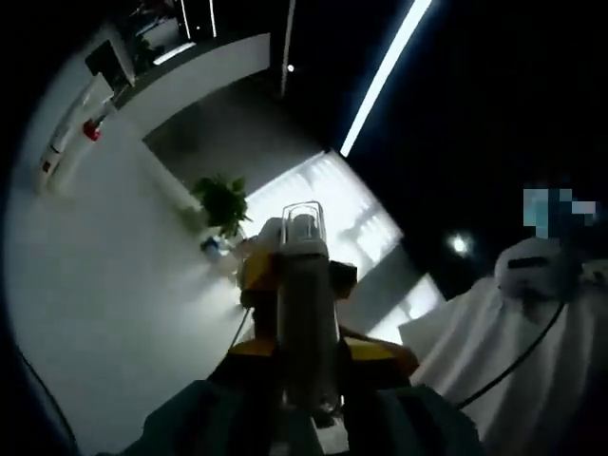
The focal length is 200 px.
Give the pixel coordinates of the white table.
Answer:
(104, 313)

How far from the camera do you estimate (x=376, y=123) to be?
2.030 m

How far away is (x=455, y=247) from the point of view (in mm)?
2258

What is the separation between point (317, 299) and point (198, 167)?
2.859 m

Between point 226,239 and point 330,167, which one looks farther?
point 330,167

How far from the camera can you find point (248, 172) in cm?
239.5

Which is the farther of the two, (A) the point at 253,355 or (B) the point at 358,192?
(B) the point at 358,192

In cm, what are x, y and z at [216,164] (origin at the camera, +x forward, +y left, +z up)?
(229.4, 129.1, 110.6)

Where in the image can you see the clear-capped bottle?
(302, 294)

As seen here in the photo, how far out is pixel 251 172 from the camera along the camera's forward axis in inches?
94.64

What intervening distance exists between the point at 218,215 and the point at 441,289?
122.61 inches

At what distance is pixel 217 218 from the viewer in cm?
97.9

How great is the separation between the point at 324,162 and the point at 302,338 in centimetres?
286.7

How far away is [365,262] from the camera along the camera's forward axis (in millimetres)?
2494

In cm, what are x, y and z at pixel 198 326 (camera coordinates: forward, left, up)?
(41.2, 28.4, -19.3)

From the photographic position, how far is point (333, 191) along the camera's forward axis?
261.8cm

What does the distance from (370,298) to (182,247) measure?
2220 mm

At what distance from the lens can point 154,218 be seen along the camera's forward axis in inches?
20.36
